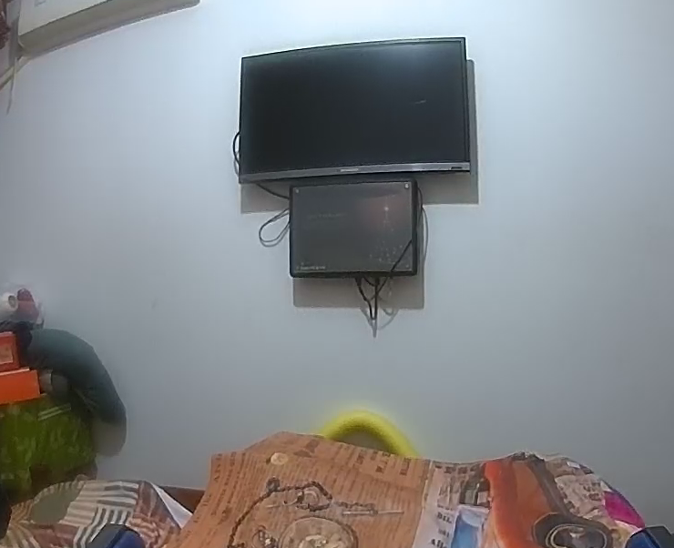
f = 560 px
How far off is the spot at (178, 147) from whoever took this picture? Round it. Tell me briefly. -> Approximately 193 cm.
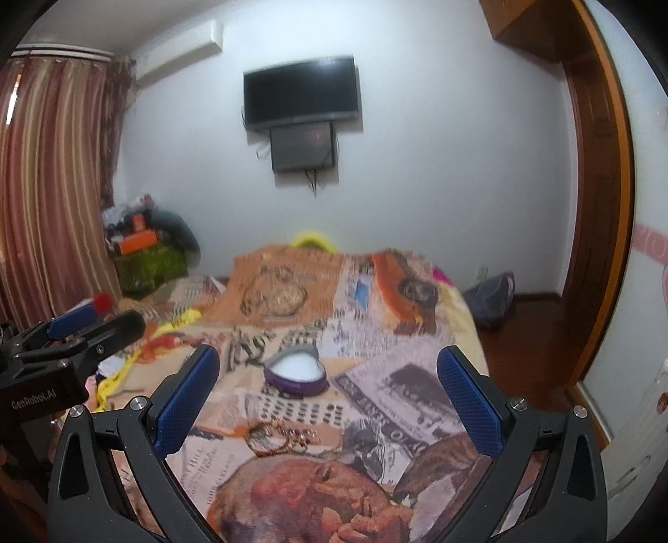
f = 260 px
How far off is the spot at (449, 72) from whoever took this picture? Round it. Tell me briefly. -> Approximately 114 cm.
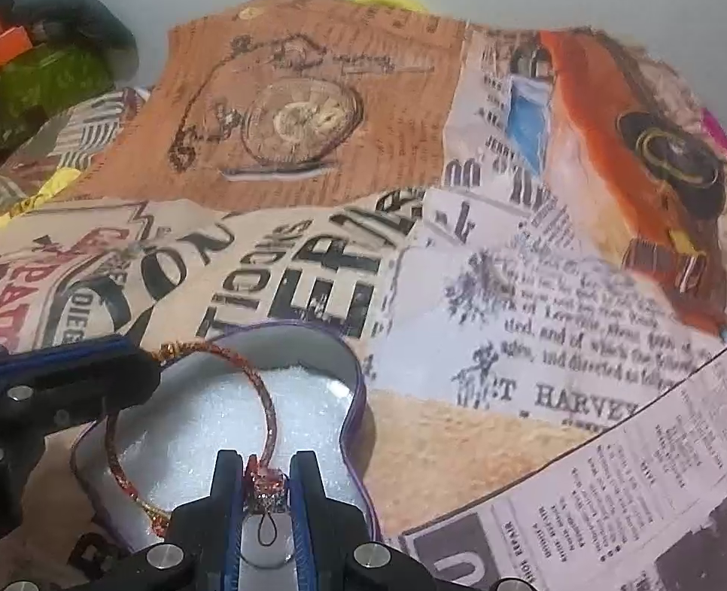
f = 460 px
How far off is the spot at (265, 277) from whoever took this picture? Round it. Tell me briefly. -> Approximately 21 cm.
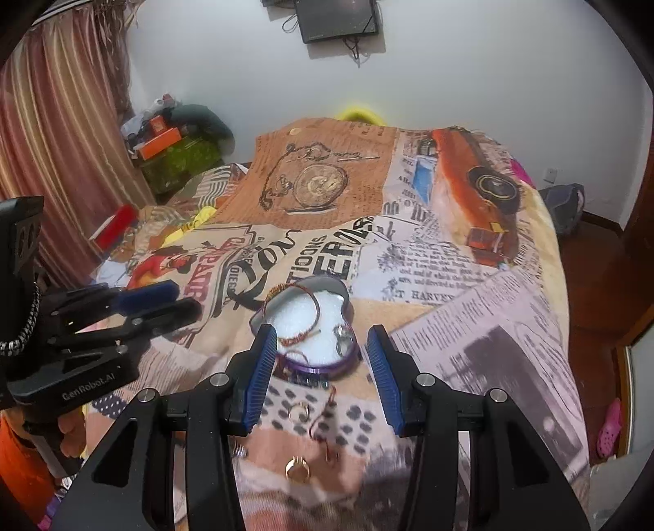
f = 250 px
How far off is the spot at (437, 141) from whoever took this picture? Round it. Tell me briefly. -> Approximately 61 cm.
